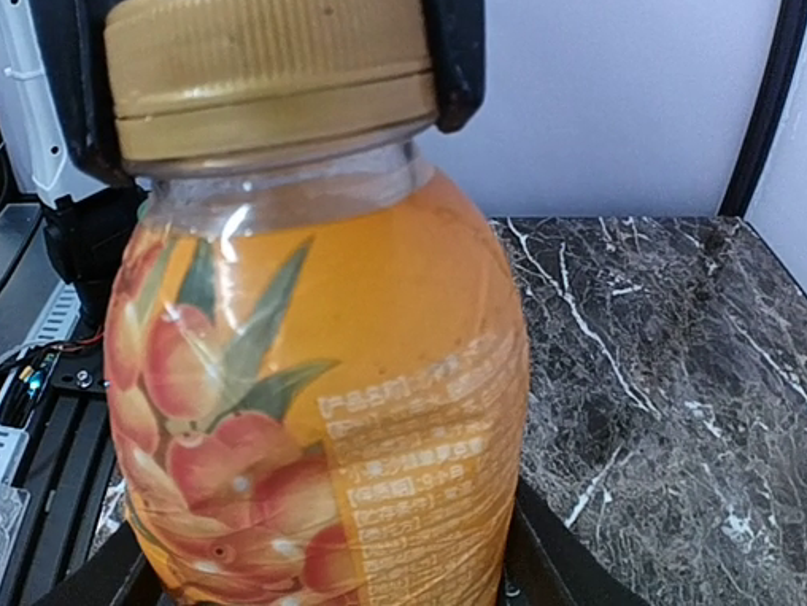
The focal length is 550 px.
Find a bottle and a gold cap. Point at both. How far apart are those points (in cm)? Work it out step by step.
Bottle: pixel (316, 368), depth ≈ 5.2 cm
Gold cap: pixel (247, 64), depth ≈ 4.8 cm
Difference in the image plane ≈ 3.0 cm
Depth difference = 5.2 - 4.8 = 0.4 cm
Total distance = √(difference in the image plane² + depth difference²) = √(3.0² + 0.4²) = 3.0 cm
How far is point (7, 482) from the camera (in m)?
0.325
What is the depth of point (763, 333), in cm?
43.3
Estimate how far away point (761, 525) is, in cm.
27.7
